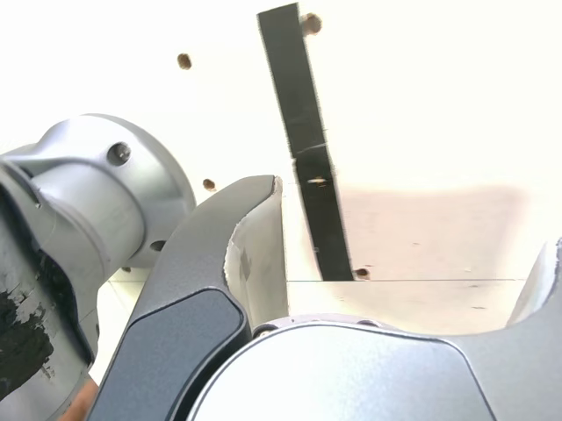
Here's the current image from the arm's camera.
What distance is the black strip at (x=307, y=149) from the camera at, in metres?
Approximately 0.172 metres.
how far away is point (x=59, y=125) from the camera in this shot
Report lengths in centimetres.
Approximately 19.2 centimetres.
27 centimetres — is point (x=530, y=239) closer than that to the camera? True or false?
True.
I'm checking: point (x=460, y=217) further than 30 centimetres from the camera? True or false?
False.
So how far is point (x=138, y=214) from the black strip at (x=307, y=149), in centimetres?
Approximately 10.1 centimetres.
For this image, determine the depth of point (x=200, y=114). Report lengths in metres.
Approximately 0.178 metres.
